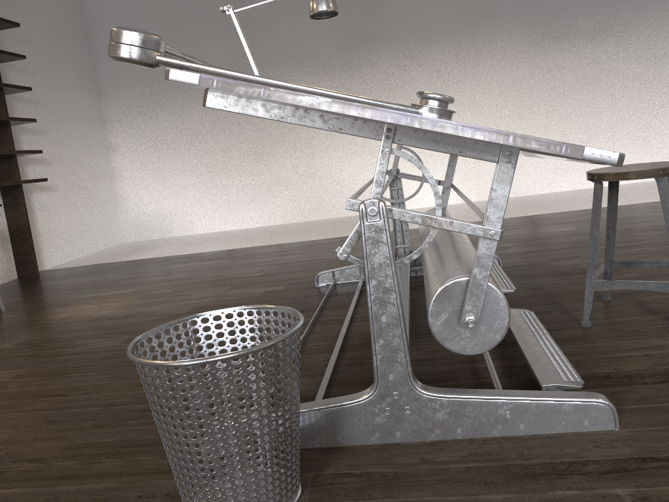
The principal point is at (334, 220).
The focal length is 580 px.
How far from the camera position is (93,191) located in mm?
6306

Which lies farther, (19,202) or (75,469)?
(19,202)

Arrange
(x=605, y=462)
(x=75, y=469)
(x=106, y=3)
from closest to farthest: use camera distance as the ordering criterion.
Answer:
(x=605, y=462), (x=75, y=469), (x=106, y=3)

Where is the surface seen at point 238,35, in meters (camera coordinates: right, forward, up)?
(-1.05, 6.33, 2.02)

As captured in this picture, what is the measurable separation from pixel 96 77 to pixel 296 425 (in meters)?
6.37

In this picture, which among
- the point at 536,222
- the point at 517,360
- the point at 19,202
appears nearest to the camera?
the point at 517,360

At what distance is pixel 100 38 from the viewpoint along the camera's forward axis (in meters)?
6.54

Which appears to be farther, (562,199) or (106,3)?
(106,3)

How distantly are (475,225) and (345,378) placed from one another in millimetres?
741

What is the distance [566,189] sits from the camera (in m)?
6.09

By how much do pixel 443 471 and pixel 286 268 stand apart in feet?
8.53

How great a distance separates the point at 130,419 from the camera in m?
1.71

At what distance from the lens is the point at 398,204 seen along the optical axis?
9.91 ft

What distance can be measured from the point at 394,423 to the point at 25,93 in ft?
17.3

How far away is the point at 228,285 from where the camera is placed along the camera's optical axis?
347 centimetres

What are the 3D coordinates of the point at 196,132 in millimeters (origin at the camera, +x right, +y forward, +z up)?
(-1553, 6533, 998)

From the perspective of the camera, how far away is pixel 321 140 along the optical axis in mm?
6363

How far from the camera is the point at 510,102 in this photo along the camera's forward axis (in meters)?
6.05

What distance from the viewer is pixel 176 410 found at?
125 centimetres

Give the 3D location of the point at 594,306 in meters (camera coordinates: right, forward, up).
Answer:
(0.98, 2.19, -0.32)

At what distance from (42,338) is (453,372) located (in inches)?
81.2

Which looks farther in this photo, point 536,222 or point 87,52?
point 87,52

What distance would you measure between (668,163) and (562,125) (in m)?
4.32
